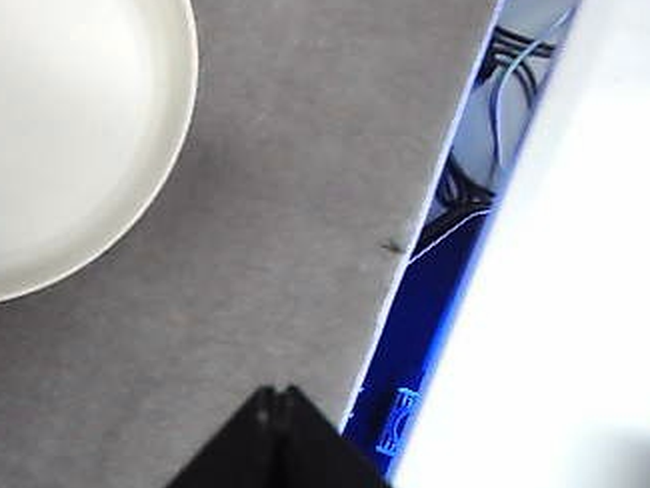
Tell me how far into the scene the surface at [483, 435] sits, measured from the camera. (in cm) 38.6 centimetres
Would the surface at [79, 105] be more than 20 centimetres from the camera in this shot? Yes
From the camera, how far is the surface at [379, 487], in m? 0.099 metres
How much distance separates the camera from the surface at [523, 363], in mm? 389 millimetres
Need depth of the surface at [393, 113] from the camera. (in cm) 39.9 centimetres
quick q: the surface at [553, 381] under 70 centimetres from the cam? Yes
